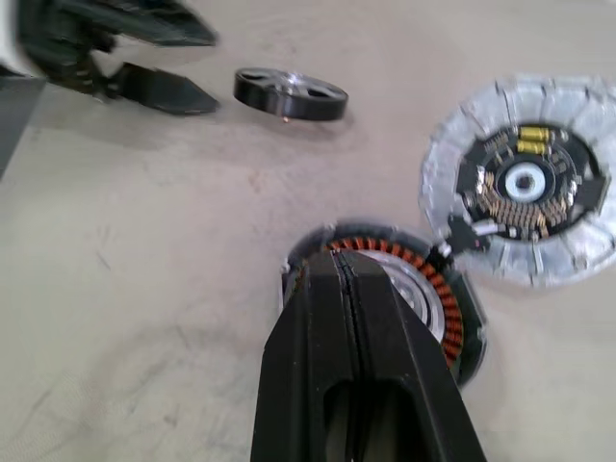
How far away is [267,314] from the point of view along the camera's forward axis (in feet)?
0.59

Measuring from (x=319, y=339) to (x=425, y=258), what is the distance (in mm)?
138

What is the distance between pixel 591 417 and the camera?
16.5 cm

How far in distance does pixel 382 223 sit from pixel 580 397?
0.12 meters

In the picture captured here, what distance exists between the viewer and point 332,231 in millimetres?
188

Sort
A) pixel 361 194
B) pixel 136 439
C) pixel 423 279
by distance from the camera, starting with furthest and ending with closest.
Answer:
1. pixel 361 194
2. pixel 423 279
3. pixel 136 439

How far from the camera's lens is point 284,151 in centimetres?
25.1

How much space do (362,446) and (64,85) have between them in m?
0.26

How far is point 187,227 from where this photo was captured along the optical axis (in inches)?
8.05

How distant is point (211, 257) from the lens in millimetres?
195

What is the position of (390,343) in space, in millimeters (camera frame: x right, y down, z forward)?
(15, 19, 64)

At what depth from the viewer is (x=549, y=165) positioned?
161 millimetres

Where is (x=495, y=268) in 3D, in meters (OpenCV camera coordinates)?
(0.089, 0.017, 0.174)

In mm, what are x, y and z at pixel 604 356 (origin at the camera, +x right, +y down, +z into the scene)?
(148, 62, 184)

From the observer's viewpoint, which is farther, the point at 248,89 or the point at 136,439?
the point at 248,89

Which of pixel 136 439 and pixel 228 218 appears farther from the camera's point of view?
pixel 228 218

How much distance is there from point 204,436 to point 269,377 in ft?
0.34

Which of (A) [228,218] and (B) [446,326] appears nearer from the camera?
(B) [446,326]

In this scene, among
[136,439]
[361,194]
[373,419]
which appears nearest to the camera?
[373,419]

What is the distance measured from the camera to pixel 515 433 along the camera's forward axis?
0.16 metres

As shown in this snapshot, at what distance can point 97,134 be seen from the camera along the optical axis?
0.24m

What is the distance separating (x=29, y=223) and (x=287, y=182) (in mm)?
140

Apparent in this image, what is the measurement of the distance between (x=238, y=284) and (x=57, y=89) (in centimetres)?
20.4
